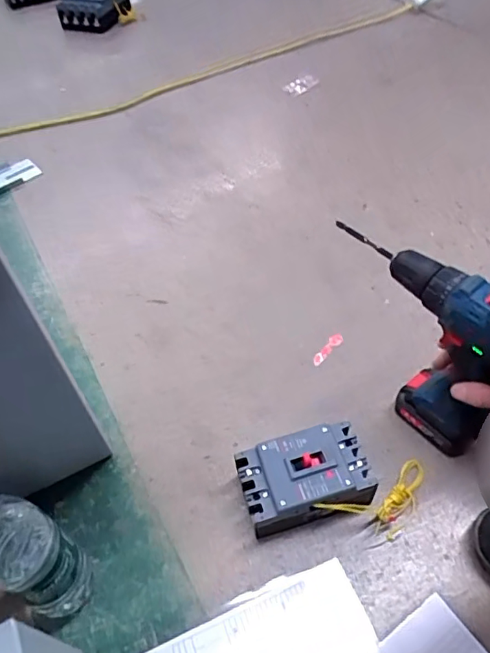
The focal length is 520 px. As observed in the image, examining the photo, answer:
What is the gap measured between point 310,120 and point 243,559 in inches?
32.95

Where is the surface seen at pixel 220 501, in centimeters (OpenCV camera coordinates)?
(-2.7, 19.3, 57.8)

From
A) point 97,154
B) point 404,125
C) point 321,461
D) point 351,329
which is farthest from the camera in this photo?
point 404,125

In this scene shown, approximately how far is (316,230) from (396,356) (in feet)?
0.85

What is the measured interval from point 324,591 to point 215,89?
992mm

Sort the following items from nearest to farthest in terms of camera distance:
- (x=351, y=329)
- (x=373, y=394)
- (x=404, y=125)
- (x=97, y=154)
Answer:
1. (x=373, y=394)
2. (x=351, y=329)
3. (x=97, y=154)
4. (x=404, y=125)

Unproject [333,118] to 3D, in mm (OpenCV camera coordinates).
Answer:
(187, -440, 1075)

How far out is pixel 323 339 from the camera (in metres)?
0.71

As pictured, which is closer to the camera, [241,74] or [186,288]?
[186,288]

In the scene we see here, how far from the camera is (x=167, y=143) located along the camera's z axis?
104.6 centimetres

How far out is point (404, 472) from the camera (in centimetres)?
57.4

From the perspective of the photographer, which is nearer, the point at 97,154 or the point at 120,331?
the point at 120,331

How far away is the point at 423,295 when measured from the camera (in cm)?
49.9

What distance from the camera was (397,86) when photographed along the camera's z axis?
1166mm

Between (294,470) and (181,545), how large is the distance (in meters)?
0.14

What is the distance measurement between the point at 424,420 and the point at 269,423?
0.582ft

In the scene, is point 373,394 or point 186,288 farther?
point 186,288

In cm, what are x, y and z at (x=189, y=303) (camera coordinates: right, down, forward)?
(-8.2, -3.4, 75.5)

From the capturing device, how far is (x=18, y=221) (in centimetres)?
88.5

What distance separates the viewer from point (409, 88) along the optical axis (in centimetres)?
117.5

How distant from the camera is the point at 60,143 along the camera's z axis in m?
1.00

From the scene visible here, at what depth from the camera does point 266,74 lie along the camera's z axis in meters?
1.16

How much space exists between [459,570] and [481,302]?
268mm
